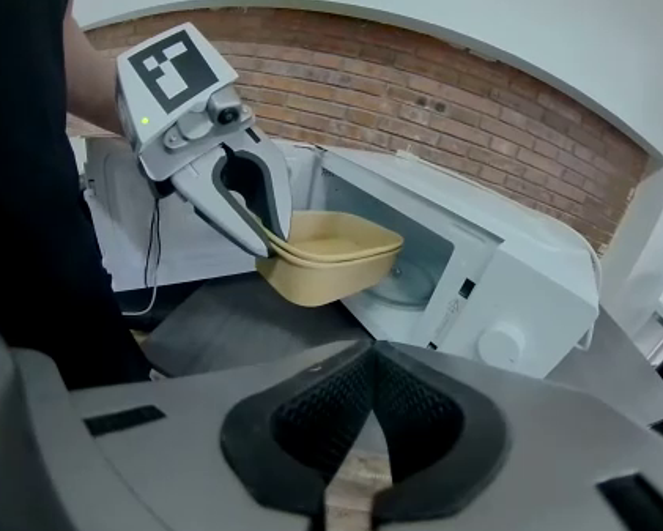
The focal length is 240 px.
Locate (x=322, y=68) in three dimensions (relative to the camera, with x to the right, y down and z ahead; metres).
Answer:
(-0.065, -0.705, 0.695)

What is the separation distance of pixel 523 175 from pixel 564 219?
311 mm

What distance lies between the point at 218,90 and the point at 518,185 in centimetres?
100.6

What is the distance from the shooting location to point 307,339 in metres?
0.380

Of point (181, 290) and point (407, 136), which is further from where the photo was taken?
point (407, 136)

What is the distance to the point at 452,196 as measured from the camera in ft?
0.866

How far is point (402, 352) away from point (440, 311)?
19.0 cm

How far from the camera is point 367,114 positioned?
29.20 inches

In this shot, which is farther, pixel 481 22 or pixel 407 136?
pixel 407 136

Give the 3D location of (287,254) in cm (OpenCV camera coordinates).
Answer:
(-3.7, -0.9, 20.3)

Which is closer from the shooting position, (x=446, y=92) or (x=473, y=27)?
(x=473, y=27)

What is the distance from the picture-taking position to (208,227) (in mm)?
386

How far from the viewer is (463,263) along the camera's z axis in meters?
0.224

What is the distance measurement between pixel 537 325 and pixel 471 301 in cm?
6.1

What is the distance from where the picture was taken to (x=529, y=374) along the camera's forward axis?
6.11 inches

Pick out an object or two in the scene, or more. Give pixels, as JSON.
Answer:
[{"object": "container", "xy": [333, 252]}]

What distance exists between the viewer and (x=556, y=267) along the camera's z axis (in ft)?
0.490

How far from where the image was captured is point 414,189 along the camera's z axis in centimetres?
25.2
